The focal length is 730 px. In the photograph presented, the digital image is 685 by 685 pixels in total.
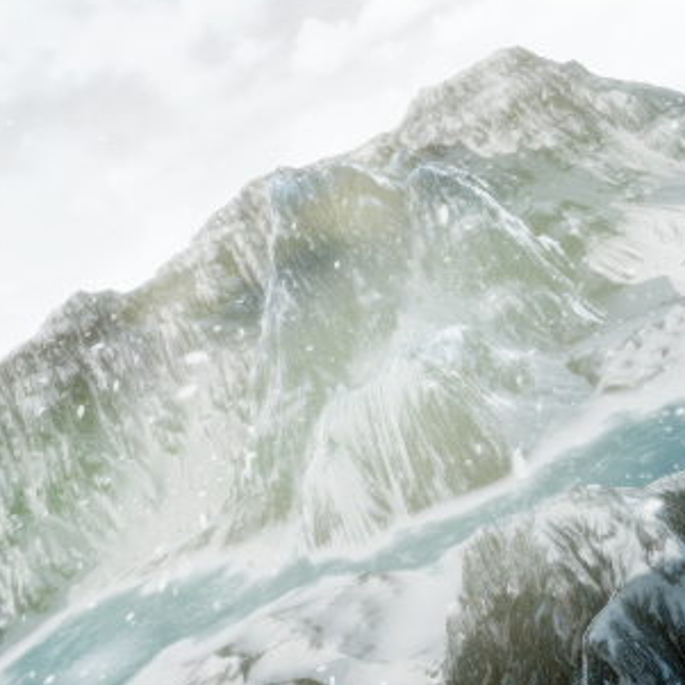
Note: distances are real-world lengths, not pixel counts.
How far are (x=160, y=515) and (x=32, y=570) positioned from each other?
2444mm

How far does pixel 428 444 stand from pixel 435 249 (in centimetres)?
598

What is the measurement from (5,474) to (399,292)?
8997 mm

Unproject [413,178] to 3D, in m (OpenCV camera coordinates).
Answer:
(1.43, -3.49, 15.28)

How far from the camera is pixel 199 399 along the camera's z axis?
1564 cm

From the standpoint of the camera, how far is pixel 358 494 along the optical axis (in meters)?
9.25

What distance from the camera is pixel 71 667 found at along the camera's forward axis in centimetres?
1045

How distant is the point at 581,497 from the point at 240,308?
13.2 meters

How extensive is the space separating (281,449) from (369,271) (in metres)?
4.21

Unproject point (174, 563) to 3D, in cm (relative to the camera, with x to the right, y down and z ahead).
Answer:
(-273, 347, 1176)

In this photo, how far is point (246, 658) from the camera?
7104 millimetres

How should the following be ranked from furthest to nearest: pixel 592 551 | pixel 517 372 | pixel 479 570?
pixel 517 372 → pixel 479 570 → pixel 592 551

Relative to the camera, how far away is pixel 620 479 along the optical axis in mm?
8003

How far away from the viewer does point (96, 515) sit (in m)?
14.3

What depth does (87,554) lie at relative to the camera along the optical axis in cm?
1352

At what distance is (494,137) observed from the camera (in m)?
17.5

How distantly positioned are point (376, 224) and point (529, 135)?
455 cm

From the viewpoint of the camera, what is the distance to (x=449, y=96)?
18.5 m

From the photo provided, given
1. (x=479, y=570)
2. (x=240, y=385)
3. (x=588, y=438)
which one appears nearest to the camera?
(x=479, y=570)

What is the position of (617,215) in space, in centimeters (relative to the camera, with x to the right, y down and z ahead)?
(516, -247, 1416)

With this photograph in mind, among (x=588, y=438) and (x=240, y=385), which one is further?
(x=240, y=385)

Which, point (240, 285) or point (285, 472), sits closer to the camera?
point (285, 472)

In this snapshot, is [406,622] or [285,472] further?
[285,472]
